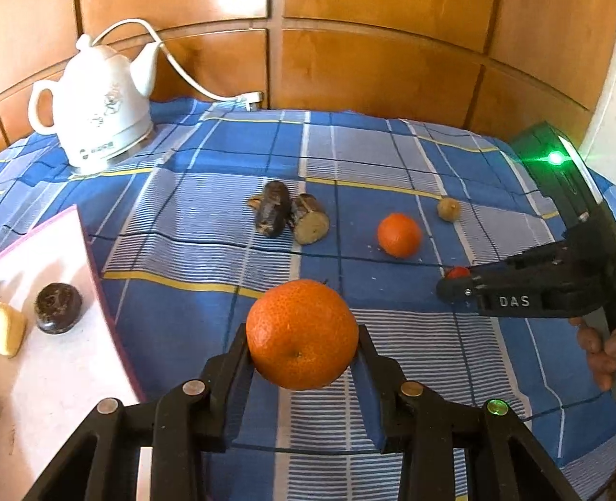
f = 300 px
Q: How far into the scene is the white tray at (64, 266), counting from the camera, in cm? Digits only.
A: 20.8
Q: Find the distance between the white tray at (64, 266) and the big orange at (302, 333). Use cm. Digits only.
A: 25.7
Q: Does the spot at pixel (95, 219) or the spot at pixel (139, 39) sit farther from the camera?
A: spot at pixel (139, 39)
